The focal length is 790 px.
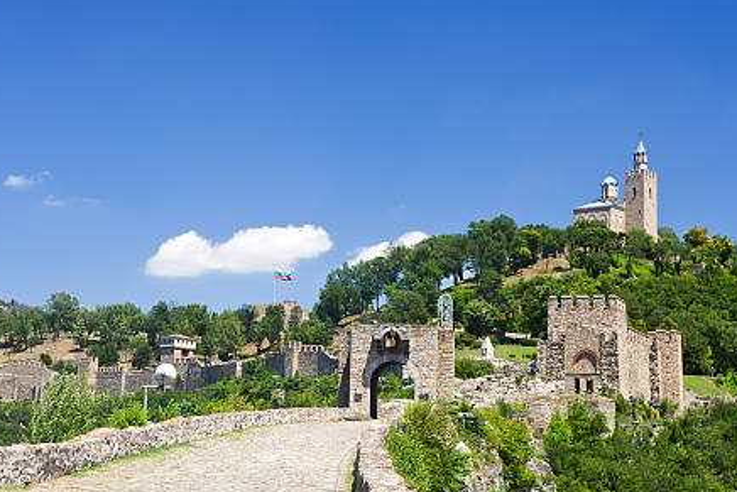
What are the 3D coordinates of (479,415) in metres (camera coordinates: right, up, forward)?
(2.41, -3.70, 17.27)

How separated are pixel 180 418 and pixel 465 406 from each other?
243 inches

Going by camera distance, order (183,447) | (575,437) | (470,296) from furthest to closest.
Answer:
(470,296), (575,437), (183,447)

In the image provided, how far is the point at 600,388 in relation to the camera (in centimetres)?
2696

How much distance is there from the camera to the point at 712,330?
54123 millimetres

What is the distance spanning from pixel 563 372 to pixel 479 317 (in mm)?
38737

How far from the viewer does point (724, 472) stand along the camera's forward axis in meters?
25.0

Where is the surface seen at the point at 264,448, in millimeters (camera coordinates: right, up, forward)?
(-2041, -3988, 15280)

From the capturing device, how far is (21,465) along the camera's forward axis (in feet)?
31.3

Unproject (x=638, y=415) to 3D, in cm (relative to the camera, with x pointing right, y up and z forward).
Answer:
(902, -569, 2674)

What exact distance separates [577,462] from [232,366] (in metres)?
60.2

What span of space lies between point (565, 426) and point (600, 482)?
3103 millimetres

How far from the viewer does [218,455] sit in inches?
550

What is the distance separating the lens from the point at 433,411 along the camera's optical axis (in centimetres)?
1429

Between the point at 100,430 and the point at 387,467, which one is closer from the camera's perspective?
the point at 387,467

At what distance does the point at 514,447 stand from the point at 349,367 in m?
9.91

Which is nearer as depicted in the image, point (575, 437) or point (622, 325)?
point (575, 437)

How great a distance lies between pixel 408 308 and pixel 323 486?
67592 mm

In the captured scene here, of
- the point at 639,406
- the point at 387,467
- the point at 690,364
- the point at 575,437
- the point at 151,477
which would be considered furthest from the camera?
the point at 690,364

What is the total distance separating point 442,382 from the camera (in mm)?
25407

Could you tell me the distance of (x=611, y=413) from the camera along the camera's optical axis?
23.6 metres

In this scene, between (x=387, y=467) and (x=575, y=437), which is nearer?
(x=387, y=467)

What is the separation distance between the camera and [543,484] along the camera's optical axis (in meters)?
17.6
